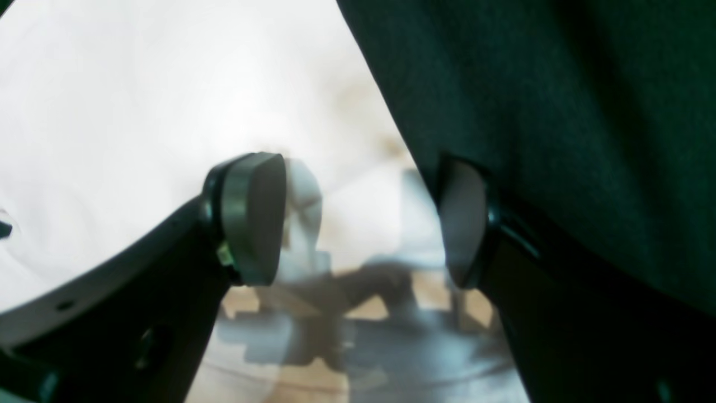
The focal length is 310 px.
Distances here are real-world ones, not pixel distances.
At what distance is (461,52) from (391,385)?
0.131 meters

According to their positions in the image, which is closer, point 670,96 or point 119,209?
point 670,96

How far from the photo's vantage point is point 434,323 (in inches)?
4.81

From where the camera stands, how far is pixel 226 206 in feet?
0.245

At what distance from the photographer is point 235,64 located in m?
0.115

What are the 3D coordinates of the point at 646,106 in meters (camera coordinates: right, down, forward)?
(0.094, -0.031, 0.099)

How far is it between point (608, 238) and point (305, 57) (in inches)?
4.99

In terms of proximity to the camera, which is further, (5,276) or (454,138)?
(5,276)

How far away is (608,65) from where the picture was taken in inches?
3.88

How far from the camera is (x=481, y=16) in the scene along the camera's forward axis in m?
0.101

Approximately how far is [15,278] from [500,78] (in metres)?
0.233

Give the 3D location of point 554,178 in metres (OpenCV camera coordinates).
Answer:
(0.067, -0.008, 0.105)

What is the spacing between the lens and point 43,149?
133 millimetres

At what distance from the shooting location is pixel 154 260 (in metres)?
0.061

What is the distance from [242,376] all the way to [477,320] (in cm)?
10.8

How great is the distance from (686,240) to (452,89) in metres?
0.098

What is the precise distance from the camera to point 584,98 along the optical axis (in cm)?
10.1

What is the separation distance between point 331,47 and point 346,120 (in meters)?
0.026

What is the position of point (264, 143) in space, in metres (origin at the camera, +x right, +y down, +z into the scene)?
(-0.037, -0.023, 0.119)

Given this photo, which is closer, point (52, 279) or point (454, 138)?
point (454, 138)

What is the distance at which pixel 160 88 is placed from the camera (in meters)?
0.121
